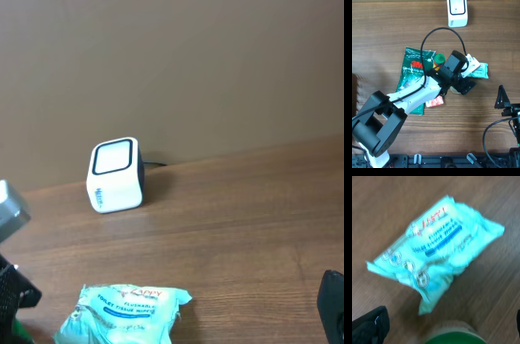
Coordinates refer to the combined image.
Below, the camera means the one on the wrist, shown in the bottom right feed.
### What is the Euclidean distance from the gripper fingertips to the pale teal tissue pack near (x=433, y=246), in cm? Digits only.
7.3

